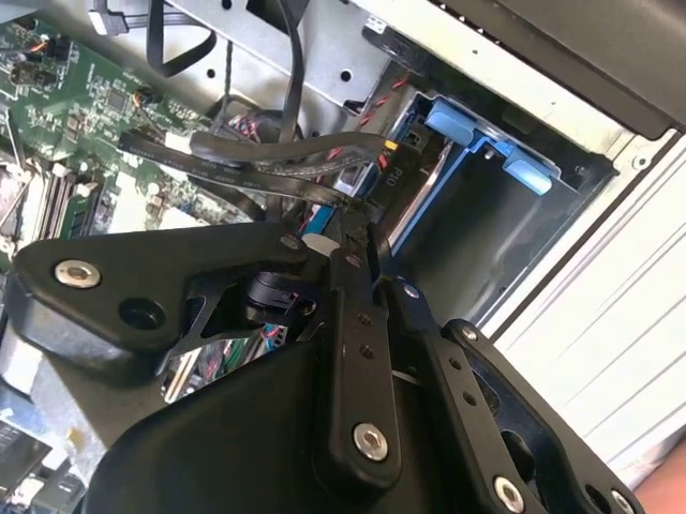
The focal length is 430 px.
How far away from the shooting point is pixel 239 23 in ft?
0.616

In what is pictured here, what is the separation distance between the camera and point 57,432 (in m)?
0.064

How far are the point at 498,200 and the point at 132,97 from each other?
0.246 meters

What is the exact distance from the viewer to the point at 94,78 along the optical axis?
283 millimetres

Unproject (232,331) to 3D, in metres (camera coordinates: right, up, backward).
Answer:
(-0.027, -0.018, -0.103)

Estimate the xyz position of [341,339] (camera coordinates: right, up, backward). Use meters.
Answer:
(0.000, -0.016, -0.083)

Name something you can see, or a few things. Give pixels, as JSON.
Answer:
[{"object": "flat black disk wire", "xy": [264, 149]}]

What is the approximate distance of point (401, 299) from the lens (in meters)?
0.118

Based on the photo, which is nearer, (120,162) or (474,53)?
(474,53)

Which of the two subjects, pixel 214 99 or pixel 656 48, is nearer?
pixel 656 48

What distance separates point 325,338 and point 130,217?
28.6 cm

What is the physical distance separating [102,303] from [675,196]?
0.357 metres

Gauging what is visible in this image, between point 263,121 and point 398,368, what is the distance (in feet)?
0.709

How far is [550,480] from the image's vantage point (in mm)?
86

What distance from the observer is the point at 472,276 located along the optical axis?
200 mm

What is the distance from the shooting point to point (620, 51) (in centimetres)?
11.5

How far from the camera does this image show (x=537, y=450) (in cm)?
9.2

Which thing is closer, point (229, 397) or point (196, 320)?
point (229, 397)
